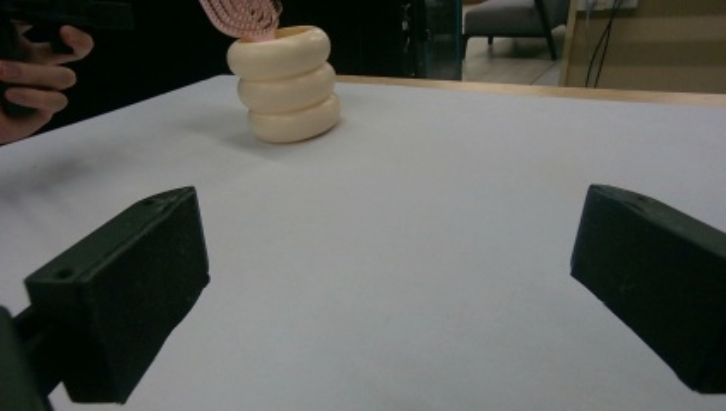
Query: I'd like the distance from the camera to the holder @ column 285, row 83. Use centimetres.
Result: ~35.2 centimetres
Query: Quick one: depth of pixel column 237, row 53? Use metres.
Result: ~0.347 metres
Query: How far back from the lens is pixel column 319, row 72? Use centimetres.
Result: ~36.4 centimetres
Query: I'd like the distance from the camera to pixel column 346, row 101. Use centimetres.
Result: ~48.3 centimetres
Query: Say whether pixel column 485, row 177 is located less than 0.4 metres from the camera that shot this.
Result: Yes
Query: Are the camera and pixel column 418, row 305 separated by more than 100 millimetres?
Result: Yes
